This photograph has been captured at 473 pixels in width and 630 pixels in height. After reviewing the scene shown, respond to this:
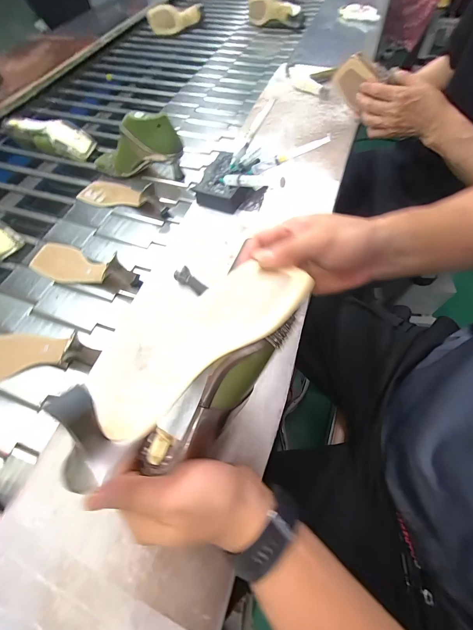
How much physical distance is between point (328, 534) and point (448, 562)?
0.169 m

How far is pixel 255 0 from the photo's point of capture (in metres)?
1.069

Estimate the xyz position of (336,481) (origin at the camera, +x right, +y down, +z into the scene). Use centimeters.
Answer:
(16.3, 26.7, 43.1)

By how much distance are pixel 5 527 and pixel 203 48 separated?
146.7 cm

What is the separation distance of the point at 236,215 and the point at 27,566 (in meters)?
0.517

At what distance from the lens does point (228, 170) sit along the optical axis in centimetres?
50.4

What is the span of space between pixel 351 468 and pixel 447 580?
0.184 meters

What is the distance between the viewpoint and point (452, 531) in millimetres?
240

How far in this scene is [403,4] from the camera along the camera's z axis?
141.3cm

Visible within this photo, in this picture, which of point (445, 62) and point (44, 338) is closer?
point (44, 338)

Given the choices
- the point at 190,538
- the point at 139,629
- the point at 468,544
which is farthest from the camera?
the point at 139,629

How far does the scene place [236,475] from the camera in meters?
0.222

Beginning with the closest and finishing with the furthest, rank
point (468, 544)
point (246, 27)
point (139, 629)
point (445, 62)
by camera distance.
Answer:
point (468, 544), point (139, 629), point (445, 62), point (246, 27)

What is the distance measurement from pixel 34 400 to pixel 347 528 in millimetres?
496

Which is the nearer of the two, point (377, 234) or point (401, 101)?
point (377, 234)

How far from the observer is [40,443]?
0.384 meters

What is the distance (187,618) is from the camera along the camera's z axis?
0.246 meters

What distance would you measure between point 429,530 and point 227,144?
835 millimetres

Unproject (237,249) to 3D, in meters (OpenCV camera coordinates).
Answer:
(0.003, -0.108, 0.446)

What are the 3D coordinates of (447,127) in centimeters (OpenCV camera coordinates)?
(38.1, -33.8, 46.7)

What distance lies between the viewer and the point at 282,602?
18.8cm

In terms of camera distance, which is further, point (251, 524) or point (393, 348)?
point (393, 348)

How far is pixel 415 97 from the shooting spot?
46.2 cm
